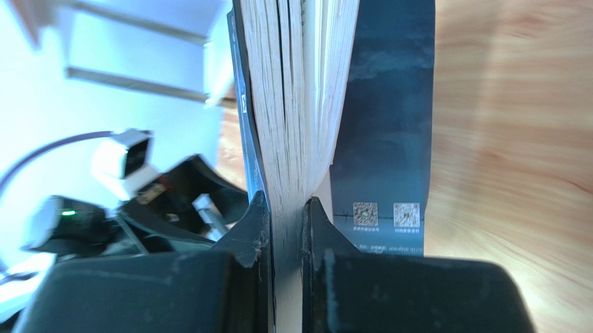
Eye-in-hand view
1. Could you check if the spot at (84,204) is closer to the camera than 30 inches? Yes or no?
Yes.
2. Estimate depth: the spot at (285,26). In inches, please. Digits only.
3.8
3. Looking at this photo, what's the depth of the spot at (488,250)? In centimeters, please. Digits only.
22.8
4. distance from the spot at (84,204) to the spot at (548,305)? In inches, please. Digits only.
16.5
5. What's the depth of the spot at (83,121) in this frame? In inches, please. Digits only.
27.8
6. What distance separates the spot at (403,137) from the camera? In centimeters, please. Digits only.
18.2
